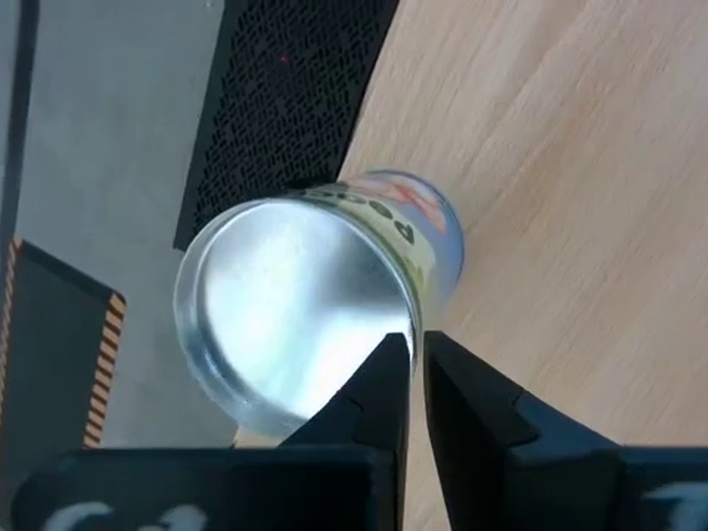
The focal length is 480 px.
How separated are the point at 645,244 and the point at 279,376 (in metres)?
0.145

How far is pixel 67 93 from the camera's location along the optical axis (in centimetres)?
143.5

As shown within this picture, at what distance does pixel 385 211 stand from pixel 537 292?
0.092m

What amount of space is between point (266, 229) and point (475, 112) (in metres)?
0.107

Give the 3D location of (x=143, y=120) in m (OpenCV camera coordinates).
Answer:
(-0.591, -0.408, 1.361)

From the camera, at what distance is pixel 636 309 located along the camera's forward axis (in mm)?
186

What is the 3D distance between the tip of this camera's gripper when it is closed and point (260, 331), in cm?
5.0

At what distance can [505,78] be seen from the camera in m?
0.182

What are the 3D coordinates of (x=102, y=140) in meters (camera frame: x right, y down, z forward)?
(-0.743, -0.368, 1.432)

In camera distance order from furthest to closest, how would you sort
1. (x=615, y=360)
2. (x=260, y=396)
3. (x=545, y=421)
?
(x=615, y=360)
(x=260, y=396)
(x=545, y=421)

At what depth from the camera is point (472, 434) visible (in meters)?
0.069

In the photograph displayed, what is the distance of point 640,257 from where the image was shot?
18.1cm

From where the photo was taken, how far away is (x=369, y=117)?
8.07 inches

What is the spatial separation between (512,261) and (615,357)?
0.058 metres

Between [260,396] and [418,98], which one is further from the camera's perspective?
[418,98]

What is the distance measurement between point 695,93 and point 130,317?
166.5cm

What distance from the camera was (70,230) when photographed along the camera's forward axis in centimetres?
156.7

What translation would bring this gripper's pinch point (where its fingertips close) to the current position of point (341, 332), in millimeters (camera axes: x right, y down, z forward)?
(-17, -1, 24)

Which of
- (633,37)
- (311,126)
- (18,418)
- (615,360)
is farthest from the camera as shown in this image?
(18,418)

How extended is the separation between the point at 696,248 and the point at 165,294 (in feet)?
4.946

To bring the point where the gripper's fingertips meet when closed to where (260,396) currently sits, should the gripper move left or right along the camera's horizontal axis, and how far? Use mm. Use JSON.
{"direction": "left", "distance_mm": 41}

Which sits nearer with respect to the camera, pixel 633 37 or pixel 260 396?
pixel 260 396

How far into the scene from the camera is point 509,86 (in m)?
0.182

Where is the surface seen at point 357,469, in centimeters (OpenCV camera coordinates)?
(0.0, 1.5, 3.5)

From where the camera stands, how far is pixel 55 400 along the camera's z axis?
5.956 feet

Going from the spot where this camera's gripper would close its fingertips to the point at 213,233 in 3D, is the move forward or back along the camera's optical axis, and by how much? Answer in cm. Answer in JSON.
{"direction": "forward", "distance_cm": 2.0}

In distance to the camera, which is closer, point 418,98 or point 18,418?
point 418,98
